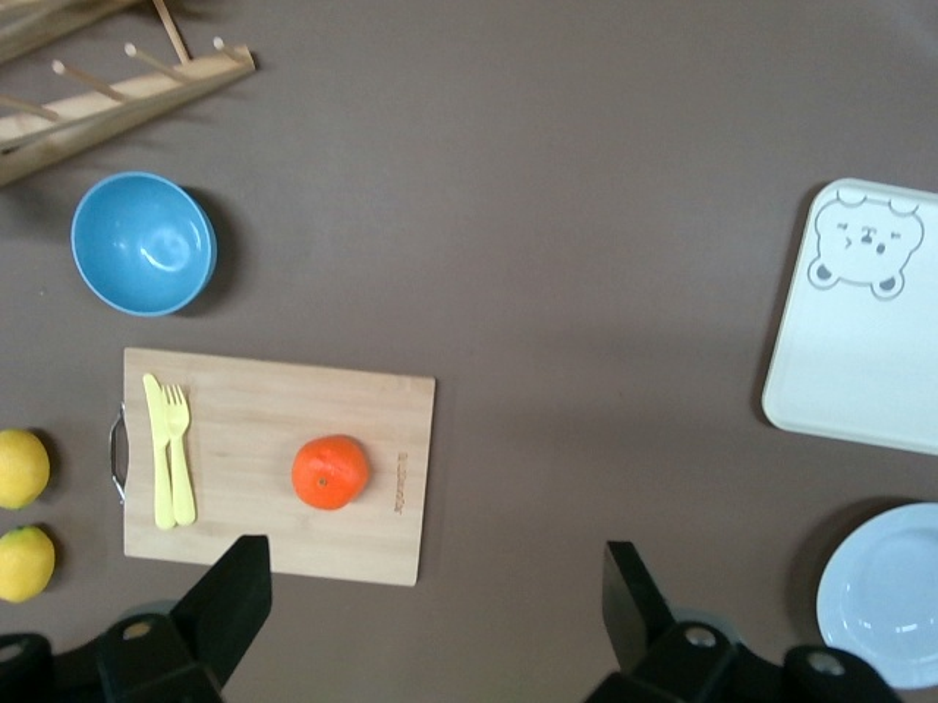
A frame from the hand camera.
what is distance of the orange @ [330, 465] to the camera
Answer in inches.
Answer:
It's about 22.1 in away.
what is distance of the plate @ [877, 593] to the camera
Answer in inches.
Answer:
It's about 25.1 in away.
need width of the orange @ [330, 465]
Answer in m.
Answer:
Something like 0.077 m.
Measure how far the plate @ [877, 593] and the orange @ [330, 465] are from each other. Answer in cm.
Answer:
62.5 cm
